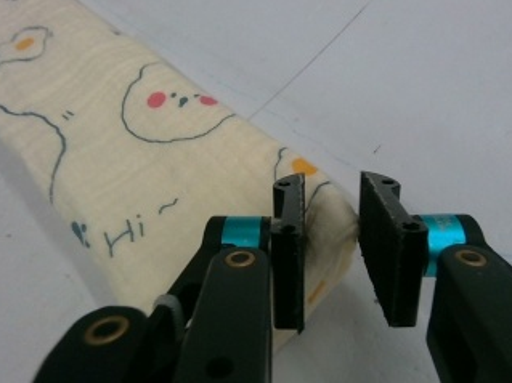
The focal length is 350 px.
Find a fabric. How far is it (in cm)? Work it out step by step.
Pixel: (146, 161)
Opposite edges: (78, 239), (188, 81)
Apparent span = √((188 - 78)² + (239 - 81)²) = 193 px
True span ≈ 7.4 cm
Depth = focal length × true span / apparent span = 350 × 7.4 / 193 = 13.4 cm
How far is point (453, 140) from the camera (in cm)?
13.6
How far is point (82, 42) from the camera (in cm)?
17.0
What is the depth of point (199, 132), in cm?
13.2
